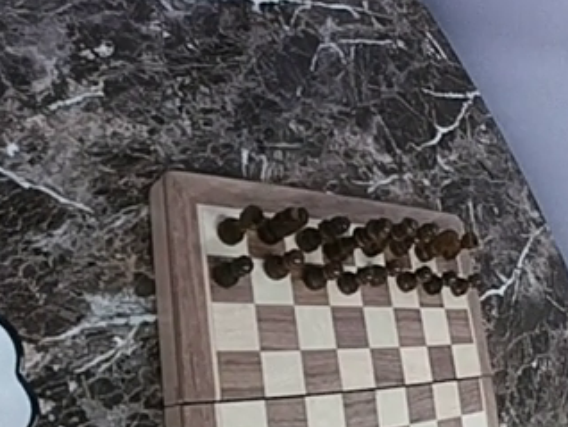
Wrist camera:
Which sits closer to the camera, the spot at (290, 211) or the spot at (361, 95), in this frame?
the spot at (290, 211)
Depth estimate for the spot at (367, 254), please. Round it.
45 cm
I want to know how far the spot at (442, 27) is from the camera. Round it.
78 cm
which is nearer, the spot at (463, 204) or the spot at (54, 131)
the spot at (54, 131)
